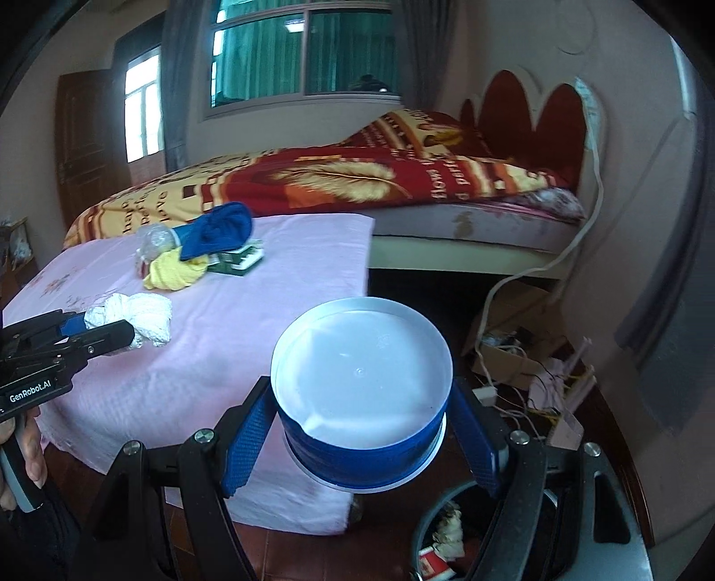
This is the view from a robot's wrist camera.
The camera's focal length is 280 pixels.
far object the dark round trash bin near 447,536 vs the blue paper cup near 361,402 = The dark round trash bin.
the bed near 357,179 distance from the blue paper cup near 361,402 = 611 mm.
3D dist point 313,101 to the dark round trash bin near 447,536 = 2326 mm.
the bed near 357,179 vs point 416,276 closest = The bed near 357,179.
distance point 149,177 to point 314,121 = 1842 mm.
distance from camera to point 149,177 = 1939 mm.
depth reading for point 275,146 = 1723 mm.
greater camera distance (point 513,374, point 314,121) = Point 314,121.
